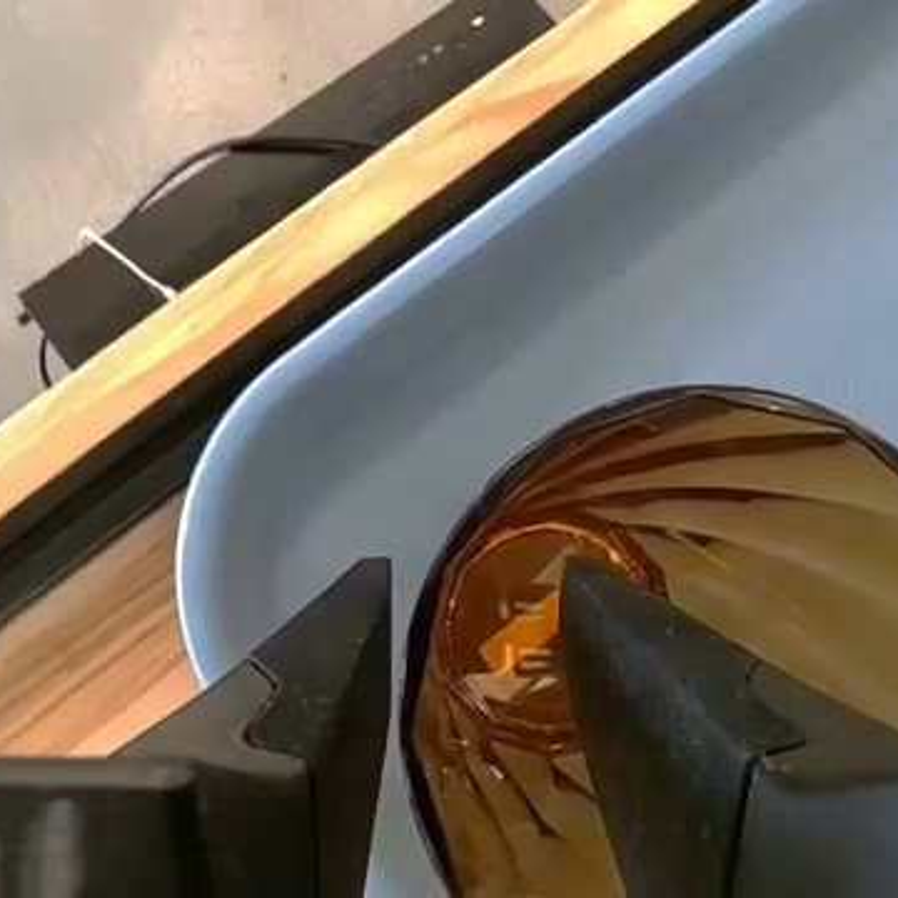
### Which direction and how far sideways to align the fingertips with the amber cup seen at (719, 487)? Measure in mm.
It's 37 mm to the right.

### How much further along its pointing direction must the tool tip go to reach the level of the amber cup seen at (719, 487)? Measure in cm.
Close to 1.7 cm.

